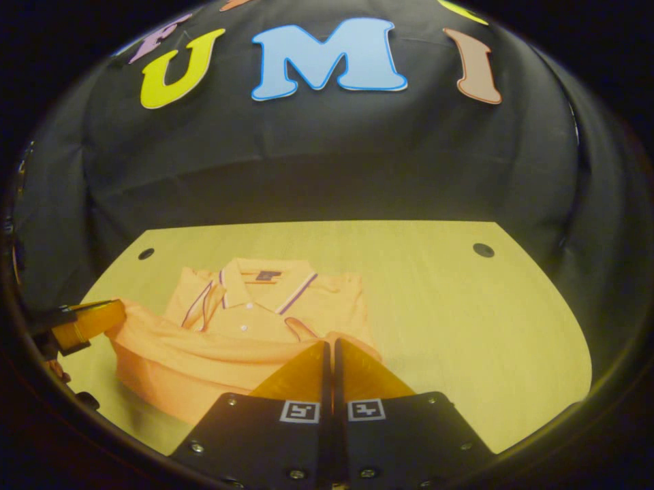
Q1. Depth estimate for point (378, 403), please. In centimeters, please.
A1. 6.4 cm

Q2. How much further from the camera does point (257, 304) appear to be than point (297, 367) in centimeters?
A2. 19.9 cm

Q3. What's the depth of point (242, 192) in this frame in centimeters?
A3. 50.6 cm

